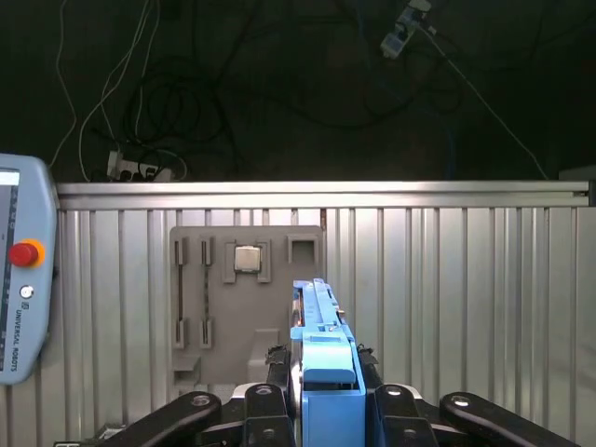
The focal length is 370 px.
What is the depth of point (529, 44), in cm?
134.1
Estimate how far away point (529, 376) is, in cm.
52.3
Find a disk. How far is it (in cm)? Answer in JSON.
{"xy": [318, 321], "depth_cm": 16.3}
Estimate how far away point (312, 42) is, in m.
1.314
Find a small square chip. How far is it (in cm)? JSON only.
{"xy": [247, 258], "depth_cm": 48.8}
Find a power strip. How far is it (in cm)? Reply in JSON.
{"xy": [141, 167], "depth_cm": 129.9}
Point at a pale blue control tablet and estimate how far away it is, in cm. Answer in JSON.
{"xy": [19, 298], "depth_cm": 46.6}
